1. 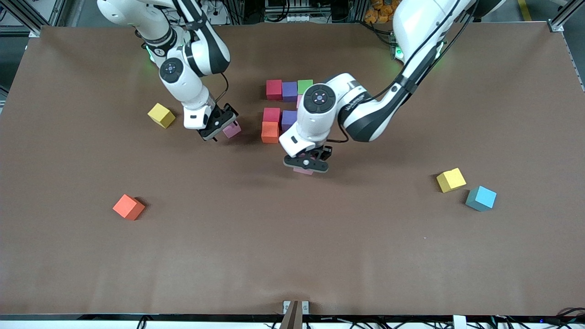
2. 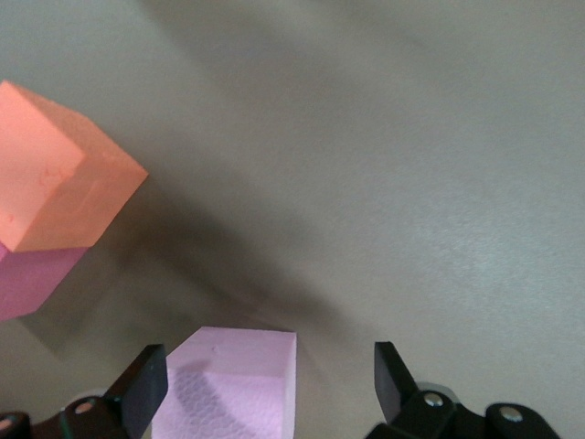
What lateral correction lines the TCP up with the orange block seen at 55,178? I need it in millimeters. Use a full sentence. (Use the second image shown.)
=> In the left-right direction, the orange block seen at 55,178 is displaced from the claw by 104 mm to the left.
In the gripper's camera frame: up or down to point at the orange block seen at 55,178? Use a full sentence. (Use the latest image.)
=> Going by the hand-eye camera, the hand must shift toward the orange block seen at 55,178 up.
